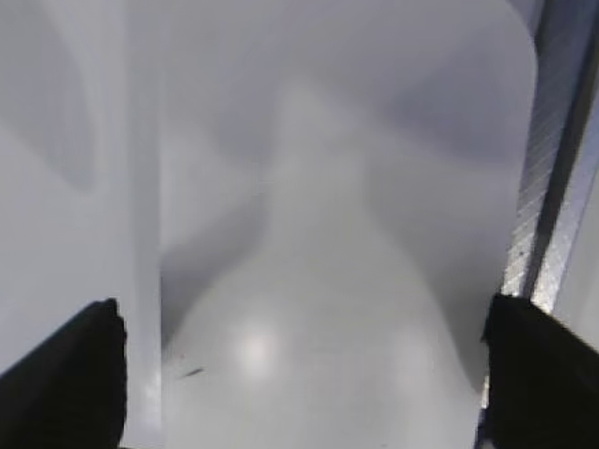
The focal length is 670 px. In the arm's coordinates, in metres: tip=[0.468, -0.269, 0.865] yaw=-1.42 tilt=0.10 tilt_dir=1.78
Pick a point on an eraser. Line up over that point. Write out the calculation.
Eraser: pixel (342, 265)
Spot straight below the gripper: (307, 311)
Gap right in the picture ≈ 0.006 m
Gap up in the picture ≈ 0.009 m
Picture right, in the arm's axes = (cos(yaw), sin(yaw)) = (cos(-1.42), sin(-1.42)) = (0.150, -0.989)
Picture up, in the arm's axes = (-sin(yaw), cos(yaw)) = (0.989, 0.150)
Move = gap right * picture right + gap up * picture up = 0.006 * (0.150, -0.989) + 0.009 * (0.989, 0.150) = (0.010, -0.005) m
Target = tip + move = (0.468, -0.269) + (0.010, -0.005) = (0.478, -0.274) m
Distance to move = sqrt(0.010^2 + (-0.005)^2) = 0.011 m
Lined up to begin with (within 0.02 m)? 0.011 < 0.02, so yes
